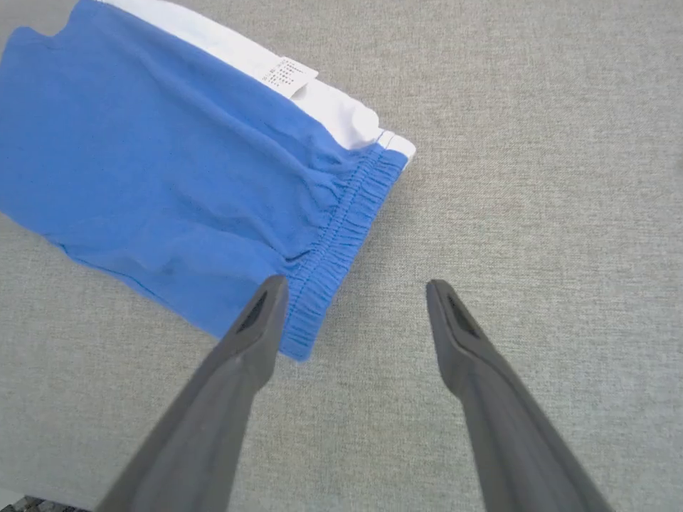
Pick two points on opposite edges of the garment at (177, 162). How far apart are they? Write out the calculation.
True size ≈ 15.2 cm
Edge pixels: (116, 276), (244, 38)
Size in the image = √((244 − 116)² + (276 − 38)²) = 270 px
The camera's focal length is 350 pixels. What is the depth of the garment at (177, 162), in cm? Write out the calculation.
Distance = focal length × true size / size in the image = 350 × 15.2 / 270 = 19.7 cm
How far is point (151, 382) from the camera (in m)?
0.191
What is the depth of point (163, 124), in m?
0.202
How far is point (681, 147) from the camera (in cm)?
16.9
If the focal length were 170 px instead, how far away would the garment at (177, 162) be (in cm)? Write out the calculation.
Distance = focal length × true size / size in the image = 170 × 15.2 / 270 = 9.6 cm
